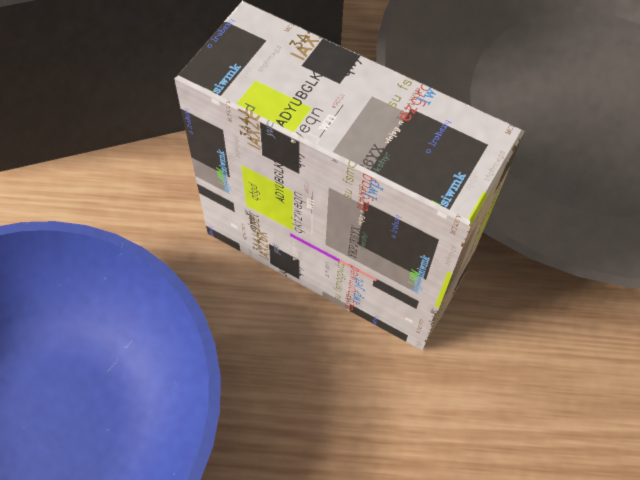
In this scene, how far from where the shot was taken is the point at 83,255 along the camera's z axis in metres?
0.227

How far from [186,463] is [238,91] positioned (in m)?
0.094

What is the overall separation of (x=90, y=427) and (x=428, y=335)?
0.099 m

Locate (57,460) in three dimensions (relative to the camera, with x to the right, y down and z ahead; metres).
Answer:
(-0.072, 0.060, 0.216)

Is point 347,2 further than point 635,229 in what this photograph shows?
Yes

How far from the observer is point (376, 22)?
0.301m

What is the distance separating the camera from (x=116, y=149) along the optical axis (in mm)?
270

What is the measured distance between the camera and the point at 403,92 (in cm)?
18.6

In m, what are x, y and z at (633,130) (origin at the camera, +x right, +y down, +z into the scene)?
(0.109, -0.038, 0.274)

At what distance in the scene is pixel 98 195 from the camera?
0.261m

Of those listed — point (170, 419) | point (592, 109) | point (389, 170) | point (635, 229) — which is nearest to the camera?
point (389, 170)

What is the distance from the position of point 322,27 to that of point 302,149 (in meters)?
0.083

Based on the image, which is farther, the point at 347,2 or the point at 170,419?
the point at 347,2

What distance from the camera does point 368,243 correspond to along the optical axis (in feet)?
0.659

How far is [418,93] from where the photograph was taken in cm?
18.6

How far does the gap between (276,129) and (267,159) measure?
15 mm

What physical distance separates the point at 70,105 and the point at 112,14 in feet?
0.129

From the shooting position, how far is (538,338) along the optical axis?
0.789ft

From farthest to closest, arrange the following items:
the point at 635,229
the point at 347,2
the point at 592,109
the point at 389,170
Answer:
1. the point at 347,2
2. the point at 592,109
3. the point at 635,229
4. the point at 389,170

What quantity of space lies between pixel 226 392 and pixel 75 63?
107 mm

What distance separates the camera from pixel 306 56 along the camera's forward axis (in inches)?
7.50

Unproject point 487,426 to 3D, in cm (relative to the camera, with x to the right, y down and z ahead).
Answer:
(4.8, 5.4, 22.7)
